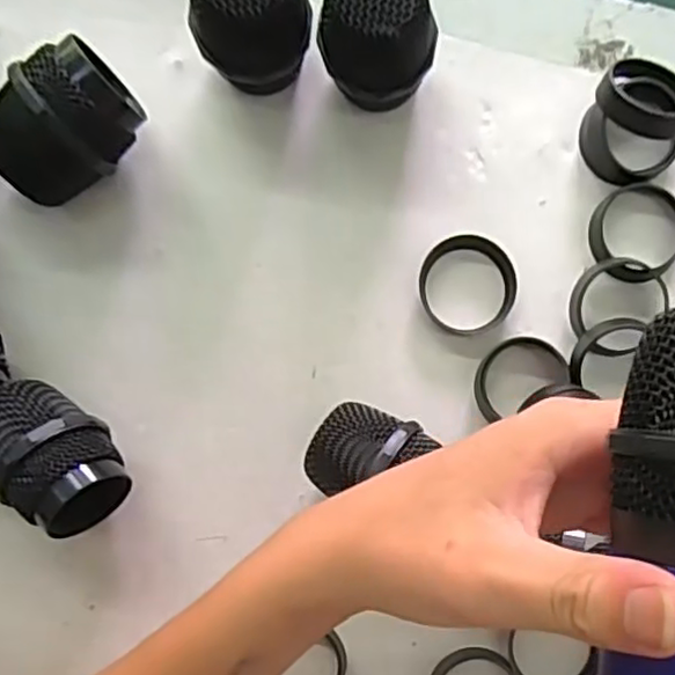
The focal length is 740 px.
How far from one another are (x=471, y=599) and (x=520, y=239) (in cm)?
21.8

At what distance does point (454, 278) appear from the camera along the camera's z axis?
0.352 metres

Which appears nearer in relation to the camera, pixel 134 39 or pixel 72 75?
pixel 72 75

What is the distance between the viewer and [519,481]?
7.54 inches

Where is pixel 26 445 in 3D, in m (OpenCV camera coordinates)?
(-0.118, 0.045, 0.295)

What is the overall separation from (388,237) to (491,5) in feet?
0.394

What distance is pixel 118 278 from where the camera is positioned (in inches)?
14.10

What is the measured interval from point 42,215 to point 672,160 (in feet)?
0.942

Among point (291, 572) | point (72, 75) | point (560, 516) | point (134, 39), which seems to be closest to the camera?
point (560, 516)

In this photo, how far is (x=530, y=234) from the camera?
354 mm

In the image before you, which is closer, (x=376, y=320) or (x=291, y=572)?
(x=291, y=572)

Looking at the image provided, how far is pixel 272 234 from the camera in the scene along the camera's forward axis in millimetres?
359

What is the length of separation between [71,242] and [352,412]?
0.154 meters

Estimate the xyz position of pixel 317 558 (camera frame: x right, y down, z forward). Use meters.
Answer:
(-0.005, 0.067, 0.213)

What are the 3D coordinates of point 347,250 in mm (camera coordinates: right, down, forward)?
(7, -36, 358)

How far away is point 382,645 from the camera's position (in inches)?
12.63

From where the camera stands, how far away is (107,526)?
0.334 meters

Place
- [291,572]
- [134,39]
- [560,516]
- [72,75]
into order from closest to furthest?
1. [560,516]
2. [291,572]
3. [72,75]
4. [134,39]

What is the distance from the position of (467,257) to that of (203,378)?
133 mm

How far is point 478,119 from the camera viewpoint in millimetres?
365

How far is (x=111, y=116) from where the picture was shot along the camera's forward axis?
0.334 metres

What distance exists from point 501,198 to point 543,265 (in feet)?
0.121

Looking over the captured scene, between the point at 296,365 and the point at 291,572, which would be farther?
the point at 296,365
